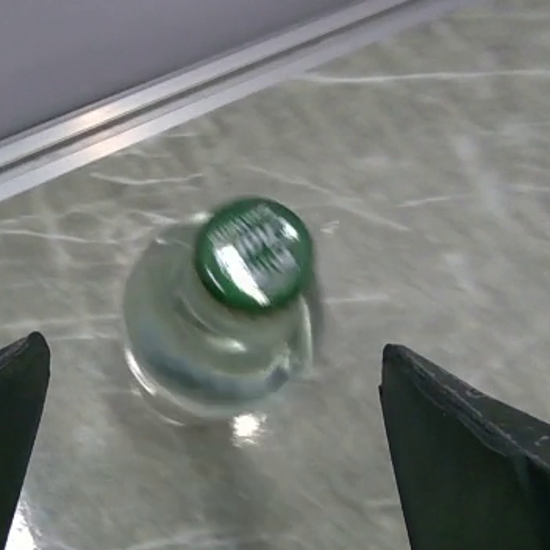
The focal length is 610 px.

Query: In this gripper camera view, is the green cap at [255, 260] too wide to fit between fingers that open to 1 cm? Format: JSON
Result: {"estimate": true}
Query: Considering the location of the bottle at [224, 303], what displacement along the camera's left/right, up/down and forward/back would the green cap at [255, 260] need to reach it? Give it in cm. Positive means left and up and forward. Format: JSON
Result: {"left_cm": 0.7, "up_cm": -0.9, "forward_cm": 0.2}
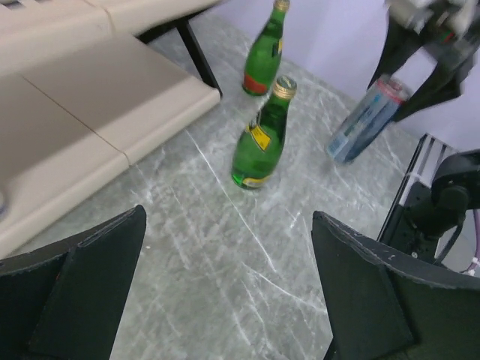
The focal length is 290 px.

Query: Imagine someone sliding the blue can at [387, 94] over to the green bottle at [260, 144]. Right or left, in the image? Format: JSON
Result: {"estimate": "left"}
